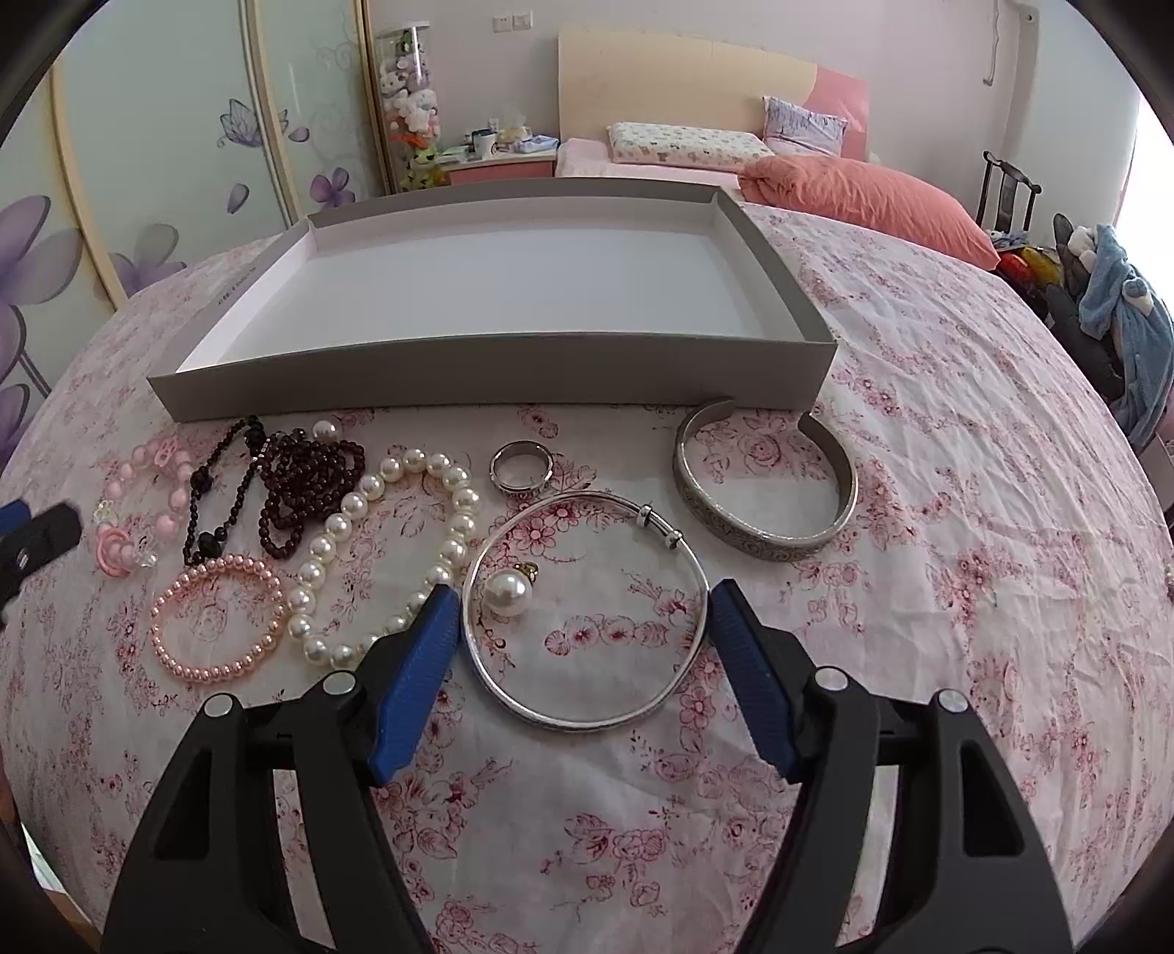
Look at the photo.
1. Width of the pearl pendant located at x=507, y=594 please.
approximately 1.3 centimeters
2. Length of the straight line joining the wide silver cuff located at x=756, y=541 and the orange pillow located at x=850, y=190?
approximately 115.3 centimeters
